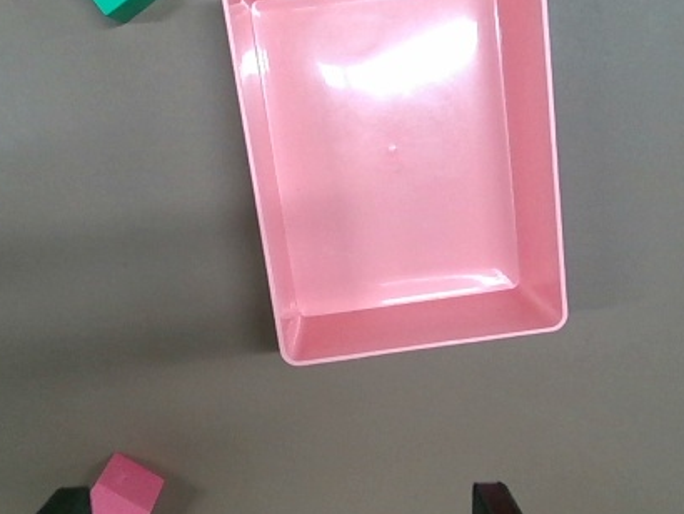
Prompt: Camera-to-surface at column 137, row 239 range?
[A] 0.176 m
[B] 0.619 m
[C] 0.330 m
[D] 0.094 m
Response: B

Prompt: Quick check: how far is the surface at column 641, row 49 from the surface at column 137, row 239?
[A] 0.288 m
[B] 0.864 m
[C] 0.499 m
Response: C

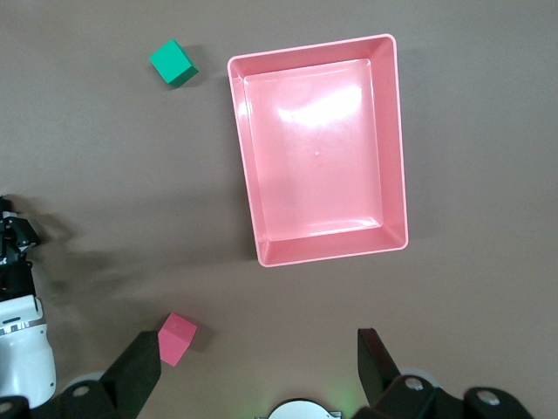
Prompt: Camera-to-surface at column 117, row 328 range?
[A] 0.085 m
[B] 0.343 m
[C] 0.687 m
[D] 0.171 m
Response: C

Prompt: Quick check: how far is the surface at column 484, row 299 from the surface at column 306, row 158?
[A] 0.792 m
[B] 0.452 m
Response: B

